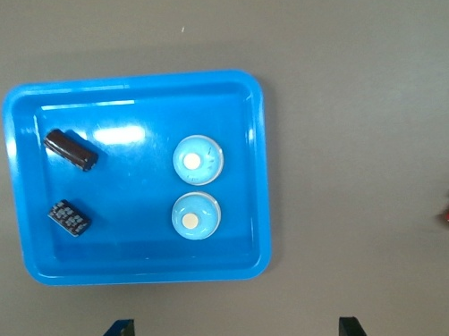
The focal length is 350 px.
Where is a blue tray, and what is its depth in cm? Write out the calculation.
Location: (133, 119)
Edges: (13, 188), (266, 173)
Size in pixels = √((266 − 13)² + (188 − 173)²) = 253 px
Real size ≈ 32.5 cm
Distance = focal length × real size ÷ size in pixels = 350 × 32.5 ÷ 253 = 45.0 cm
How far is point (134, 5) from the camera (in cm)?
43.8
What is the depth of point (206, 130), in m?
0.45
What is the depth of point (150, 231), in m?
0.48
